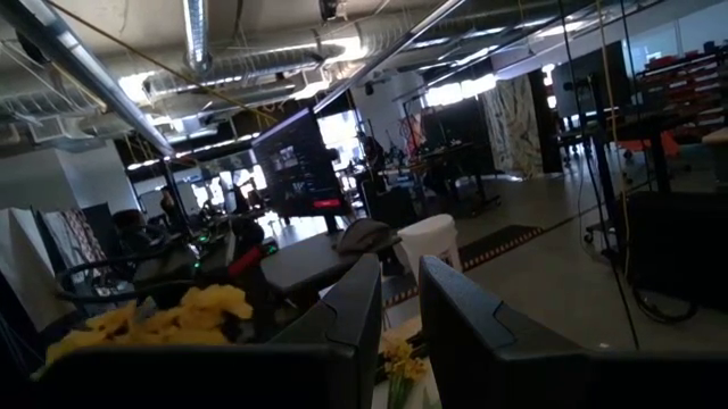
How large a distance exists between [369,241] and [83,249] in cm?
474.0

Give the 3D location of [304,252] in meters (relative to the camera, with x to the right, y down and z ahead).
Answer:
(-0.247, 0.185, 1.487)

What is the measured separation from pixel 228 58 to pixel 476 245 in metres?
3.170

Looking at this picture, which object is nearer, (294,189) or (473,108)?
(294,189)

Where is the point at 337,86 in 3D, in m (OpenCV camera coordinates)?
(-0.389, -1.597, 4.984)

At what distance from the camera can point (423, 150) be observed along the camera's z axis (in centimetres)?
500.8

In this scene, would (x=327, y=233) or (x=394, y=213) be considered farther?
(x=394, y=213)

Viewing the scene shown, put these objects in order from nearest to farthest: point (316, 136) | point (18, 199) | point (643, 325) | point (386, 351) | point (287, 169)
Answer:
point (386, 351) < point (316, 136) < point (287, 169) < point (643, 325) < point (18, 199)

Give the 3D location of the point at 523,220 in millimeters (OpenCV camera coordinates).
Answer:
(1683, 157, 3981)

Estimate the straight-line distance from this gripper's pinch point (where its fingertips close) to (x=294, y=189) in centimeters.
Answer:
132.2

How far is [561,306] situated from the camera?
2334 millimetres

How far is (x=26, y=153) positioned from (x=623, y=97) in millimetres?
5930

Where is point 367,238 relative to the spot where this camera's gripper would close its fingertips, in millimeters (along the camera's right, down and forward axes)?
(-5, 89, 1158)

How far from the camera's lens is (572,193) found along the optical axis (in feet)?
14.296

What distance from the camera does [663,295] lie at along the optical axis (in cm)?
210.9

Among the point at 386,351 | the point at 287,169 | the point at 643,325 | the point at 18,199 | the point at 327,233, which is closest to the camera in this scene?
the point at 386,351

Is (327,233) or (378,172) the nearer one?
(327,233)

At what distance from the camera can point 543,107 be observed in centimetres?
494.5

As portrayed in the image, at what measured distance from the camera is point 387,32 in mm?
4453

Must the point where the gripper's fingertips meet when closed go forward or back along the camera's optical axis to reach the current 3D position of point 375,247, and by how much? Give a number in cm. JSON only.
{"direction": "forward", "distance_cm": 113.4}

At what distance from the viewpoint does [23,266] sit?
11.577 feet

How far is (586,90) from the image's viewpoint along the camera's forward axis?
247.0cm

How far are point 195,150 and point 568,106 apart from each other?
13.948 ft

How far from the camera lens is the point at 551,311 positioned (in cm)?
229.9

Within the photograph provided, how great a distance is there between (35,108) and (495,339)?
4.842 meters

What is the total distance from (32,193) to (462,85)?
218.98 inches

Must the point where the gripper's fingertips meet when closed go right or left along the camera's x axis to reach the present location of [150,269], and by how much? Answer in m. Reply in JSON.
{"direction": "left", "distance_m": 0.261}
